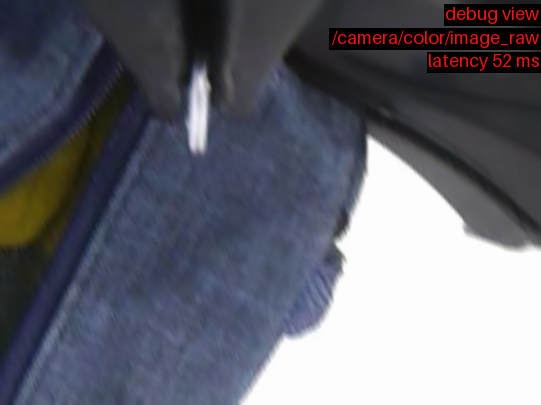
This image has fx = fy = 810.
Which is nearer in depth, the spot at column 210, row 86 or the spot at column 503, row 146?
The spot at column 210, row 86
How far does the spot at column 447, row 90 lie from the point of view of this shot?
19.5 centimetres
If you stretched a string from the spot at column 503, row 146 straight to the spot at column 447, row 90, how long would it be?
1.8 centimetres
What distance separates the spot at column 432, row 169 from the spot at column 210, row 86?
11.2 centimetres
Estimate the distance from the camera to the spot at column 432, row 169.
20.6 centimetres
